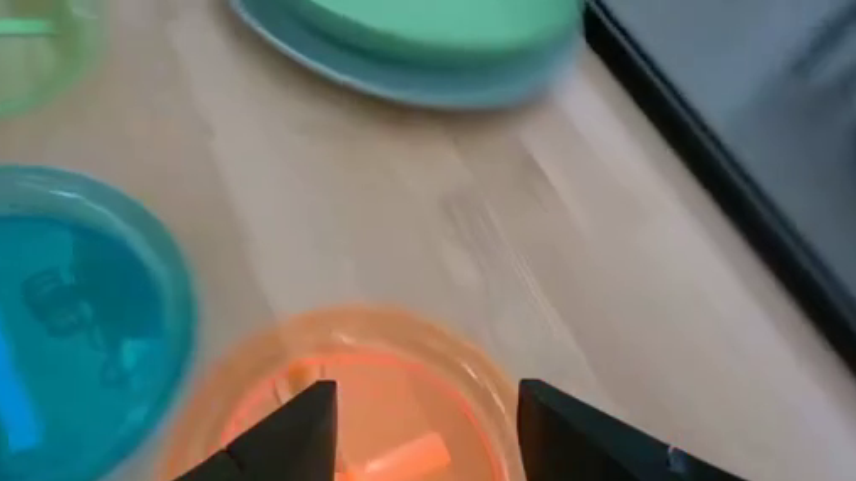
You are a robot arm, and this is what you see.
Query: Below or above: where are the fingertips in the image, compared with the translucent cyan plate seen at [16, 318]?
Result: below
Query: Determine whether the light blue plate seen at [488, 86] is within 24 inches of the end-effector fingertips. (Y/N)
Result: Y
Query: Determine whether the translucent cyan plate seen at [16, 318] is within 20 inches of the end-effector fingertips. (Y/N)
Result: Y
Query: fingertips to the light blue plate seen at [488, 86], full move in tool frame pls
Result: 2.4 inches to the right, 2.6 inches up and 10.5 inches forward
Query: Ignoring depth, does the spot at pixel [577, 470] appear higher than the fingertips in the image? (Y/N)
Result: N
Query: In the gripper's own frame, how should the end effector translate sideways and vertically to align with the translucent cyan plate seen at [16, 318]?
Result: 6.2 inches to the left and 1.1 inches down
